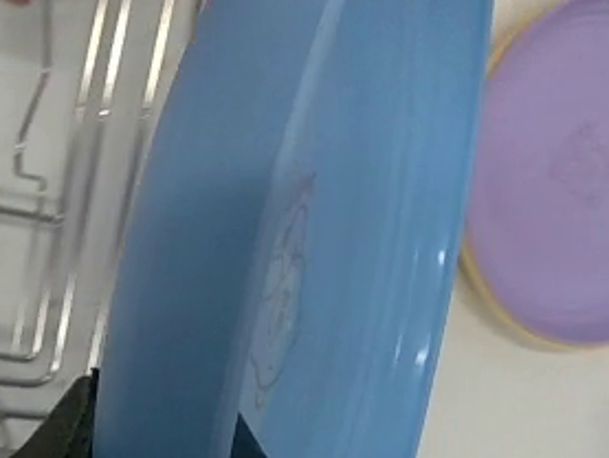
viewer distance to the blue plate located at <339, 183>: 215 mm
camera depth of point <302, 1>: 98 mm
